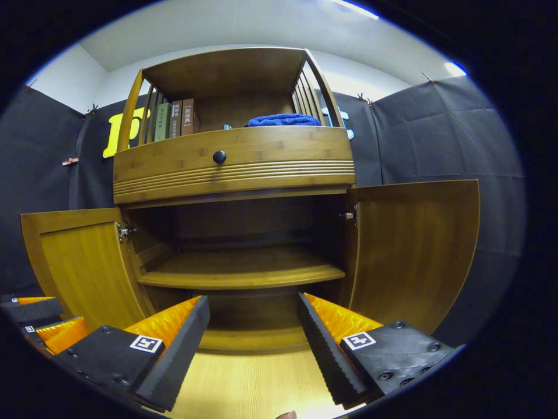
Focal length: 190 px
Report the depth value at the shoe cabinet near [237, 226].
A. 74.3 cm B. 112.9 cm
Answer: A
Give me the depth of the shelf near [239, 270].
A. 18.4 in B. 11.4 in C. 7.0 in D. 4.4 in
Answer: A
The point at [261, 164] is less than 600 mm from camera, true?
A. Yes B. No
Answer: A
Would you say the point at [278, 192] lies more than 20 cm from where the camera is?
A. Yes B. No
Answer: A
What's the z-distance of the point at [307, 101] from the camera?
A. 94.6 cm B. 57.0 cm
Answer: B
